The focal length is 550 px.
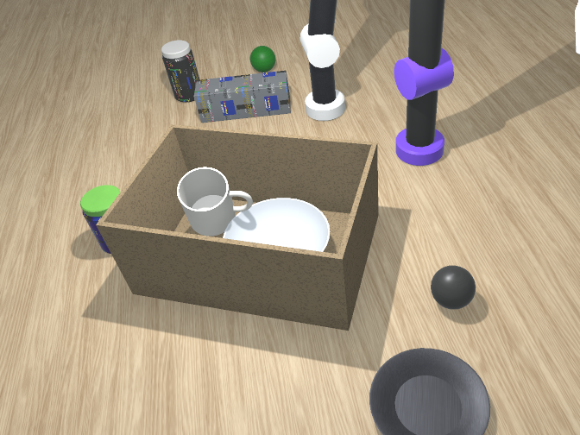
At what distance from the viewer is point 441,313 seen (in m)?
0.848

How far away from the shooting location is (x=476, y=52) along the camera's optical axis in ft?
4.579

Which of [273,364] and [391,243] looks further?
[391,243]

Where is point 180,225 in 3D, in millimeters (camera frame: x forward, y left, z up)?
(1062, 208, -16)

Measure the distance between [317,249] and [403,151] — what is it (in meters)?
0.303

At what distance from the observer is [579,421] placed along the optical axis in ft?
2.302

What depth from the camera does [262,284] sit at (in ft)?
2.709

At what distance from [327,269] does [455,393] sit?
24.7 centimetres

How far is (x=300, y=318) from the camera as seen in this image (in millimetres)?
862

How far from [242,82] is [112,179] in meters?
0.364

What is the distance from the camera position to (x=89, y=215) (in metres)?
0.965

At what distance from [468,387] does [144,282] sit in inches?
20.94

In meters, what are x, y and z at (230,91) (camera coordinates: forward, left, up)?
(1.255, 0.136, 0.287)

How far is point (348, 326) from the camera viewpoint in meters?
0.841

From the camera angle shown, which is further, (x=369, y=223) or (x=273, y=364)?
(x=369, y=223)

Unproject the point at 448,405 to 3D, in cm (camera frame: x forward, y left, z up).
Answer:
(73.8, -21.7, -25.7)

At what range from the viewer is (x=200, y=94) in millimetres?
1259

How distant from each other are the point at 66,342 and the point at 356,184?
54.8cm

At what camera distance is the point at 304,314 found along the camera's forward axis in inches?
33.54

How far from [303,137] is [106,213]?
1.113ft
